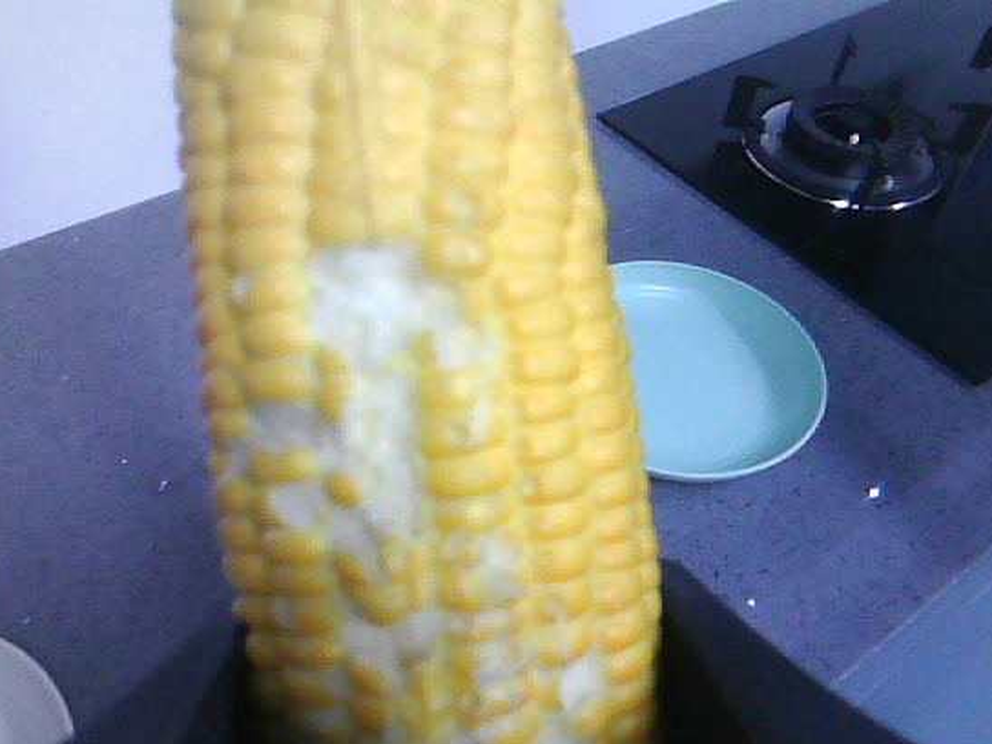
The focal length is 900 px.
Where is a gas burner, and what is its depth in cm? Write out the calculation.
Position in the image: (847, 146)
Opposite edges: (761, 118), (946, 180)
Size in pixels = √((946 − 761)² + (180 − 118)²) = 195 px
Physical size ≈ 16.7 cm
Depth = focal length × physical size / size in pixels = 900 × 16.7 / 195 = 77.1 cm
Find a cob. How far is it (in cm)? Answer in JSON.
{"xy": [433, 509], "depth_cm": 8.6}
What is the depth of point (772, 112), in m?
0.83
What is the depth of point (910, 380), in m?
0.64
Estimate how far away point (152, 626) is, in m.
0.49
